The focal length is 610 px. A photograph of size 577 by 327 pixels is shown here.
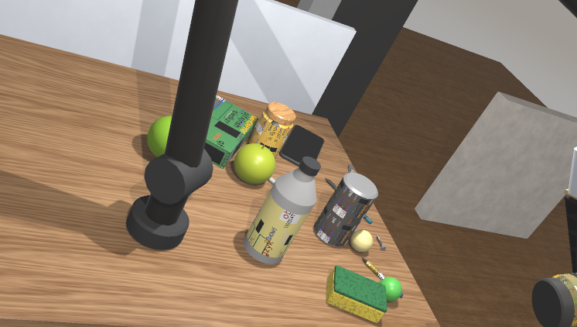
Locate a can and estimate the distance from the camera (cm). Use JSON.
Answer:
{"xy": [345, 209], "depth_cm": 102.0}

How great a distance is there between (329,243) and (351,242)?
44 mm

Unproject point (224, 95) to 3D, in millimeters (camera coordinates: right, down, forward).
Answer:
(-140, -149, 1338)

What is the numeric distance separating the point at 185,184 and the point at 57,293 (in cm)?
20.5

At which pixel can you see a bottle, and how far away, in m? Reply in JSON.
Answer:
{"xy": [283, 213], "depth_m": 0.900}

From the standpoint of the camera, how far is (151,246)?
86.1 centimetres

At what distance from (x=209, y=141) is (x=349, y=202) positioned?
276 mm

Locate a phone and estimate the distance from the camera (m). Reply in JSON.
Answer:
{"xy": [301, 145], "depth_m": 1.292}

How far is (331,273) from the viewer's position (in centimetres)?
97.4

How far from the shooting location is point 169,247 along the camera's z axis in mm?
875

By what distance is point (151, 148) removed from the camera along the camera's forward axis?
102.1 centimetres

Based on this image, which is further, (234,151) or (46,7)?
(46,7)

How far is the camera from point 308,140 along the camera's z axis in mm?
1323

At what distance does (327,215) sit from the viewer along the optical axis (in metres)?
1.04

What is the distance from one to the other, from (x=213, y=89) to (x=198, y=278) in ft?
0.90

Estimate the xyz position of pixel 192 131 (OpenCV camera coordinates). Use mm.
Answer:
(-124, -42, 791)

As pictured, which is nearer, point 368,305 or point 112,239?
point 112,239

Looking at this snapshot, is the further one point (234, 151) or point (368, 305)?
point (234, 151)

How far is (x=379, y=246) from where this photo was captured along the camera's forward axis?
3.702 ft

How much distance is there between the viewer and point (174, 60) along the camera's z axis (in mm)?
1375

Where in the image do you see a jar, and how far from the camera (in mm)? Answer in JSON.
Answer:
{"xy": [575, 301], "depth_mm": 628}
